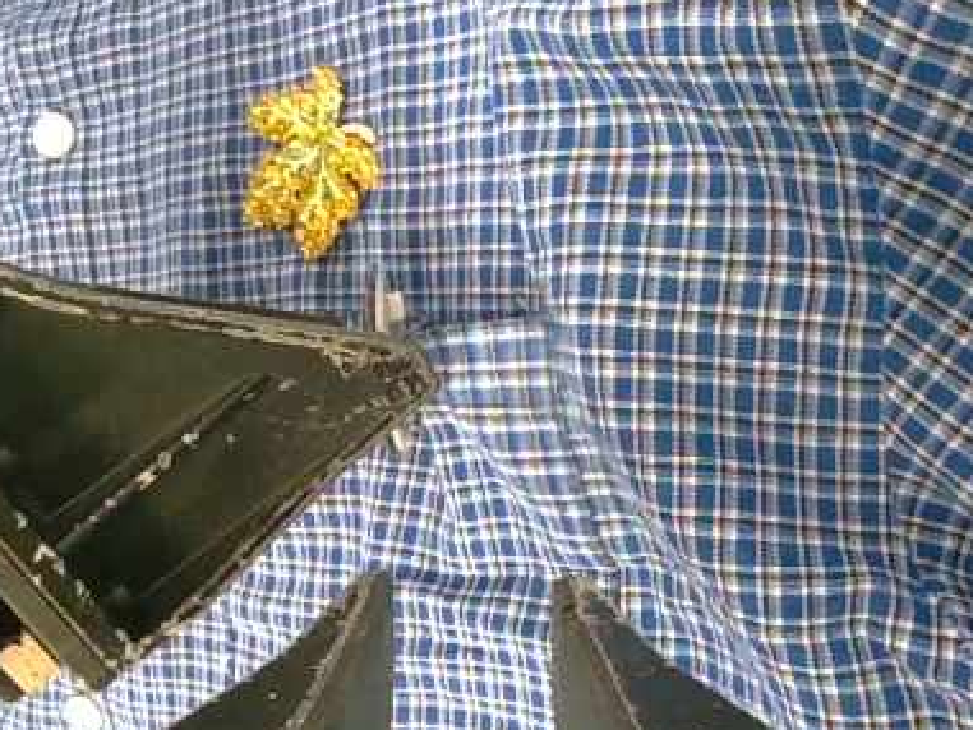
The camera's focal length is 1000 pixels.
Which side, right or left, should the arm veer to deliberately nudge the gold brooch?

left

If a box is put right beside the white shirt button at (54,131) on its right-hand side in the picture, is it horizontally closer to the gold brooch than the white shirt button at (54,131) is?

yes

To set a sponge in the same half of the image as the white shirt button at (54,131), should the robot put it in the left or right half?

left

